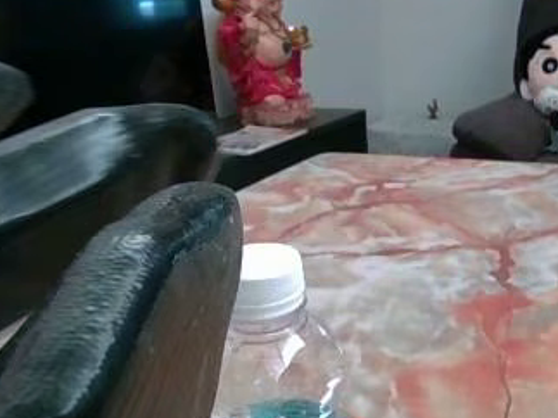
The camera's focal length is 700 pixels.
**How far does the camera sit from the spot at (393, 413), in millimeters?**
365 millimeters

**What's the camera depth reading for the spot at (187, 227), in millimeters?**
81 millimeters

**Looking at this photo, what's the depth of the spot at (266, 301), in millimeters?**
221 millimeters

**Estimate the camera's range to the spot at (475, 306). (in millimeters)**
473 millimeters

**What's the spatial distance between the spot at (234, 273) and the spot at (215, 152), in millimeters?**
53 millimeters

**Kindly provide the distance between the spot at (393, 413) and the spot at (434, 221). (in millimeters)**
317 millimeters

**Tell me the distance from the viewpoint to the spot at (215, 152). (in millimeters)**
145 millimeters

**What is the Euclidean distance between the spot at (266, 301) and the spot at (187, 227), in millimeters?**
143 millimeters

